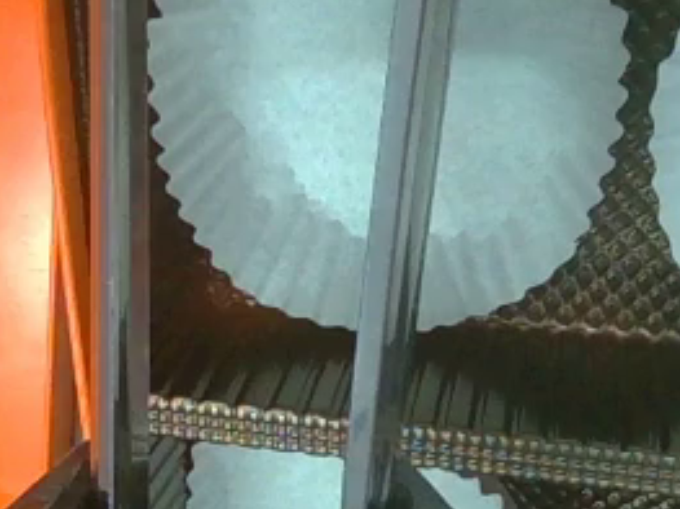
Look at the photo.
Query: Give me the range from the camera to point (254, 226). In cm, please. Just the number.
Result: 21
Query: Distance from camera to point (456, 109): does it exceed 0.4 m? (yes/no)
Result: No
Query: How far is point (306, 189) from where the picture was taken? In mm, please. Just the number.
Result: 215
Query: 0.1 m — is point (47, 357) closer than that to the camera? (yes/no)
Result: No
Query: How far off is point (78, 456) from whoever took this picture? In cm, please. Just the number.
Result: 13
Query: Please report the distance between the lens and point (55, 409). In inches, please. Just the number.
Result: 10
